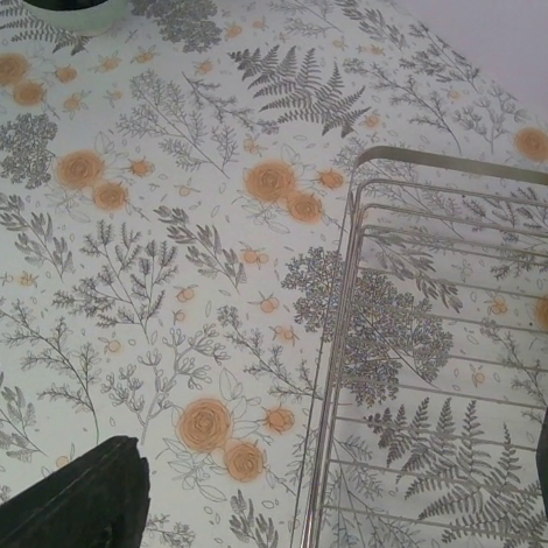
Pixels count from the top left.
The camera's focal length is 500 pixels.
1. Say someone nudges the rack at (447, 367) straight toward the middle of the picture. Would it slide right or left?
left
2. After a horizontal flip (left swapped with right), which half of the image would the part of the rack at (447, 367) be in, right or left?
left
